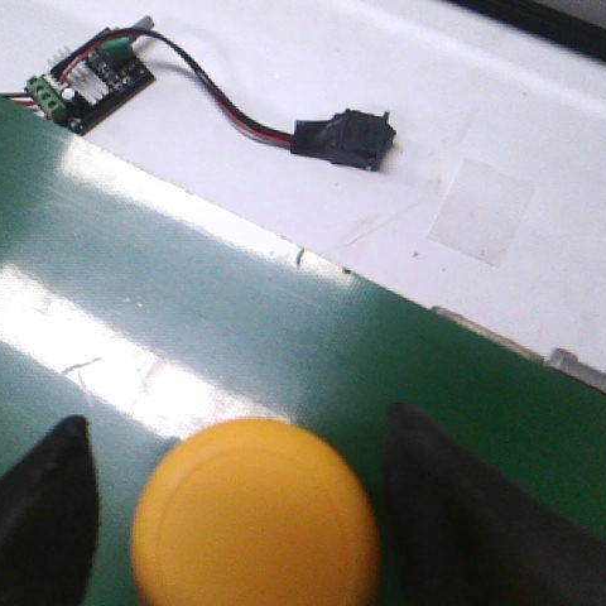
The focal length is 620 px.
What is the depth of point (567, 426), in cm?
16.5
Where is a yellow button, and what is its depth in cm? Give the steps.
Position in the image: (254, 516)
Endpoints: (136, 512), (371, 512)
Size in pixels = 371 − 136 = 235 px
Real size ≈ 4.3 cm
Distance from the camera = focal length × real size / size in pixels = 620 × 4.3 / 235 = 11.3 cm
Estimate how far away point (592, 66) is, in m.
0.277
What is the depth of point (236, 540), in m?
0.108
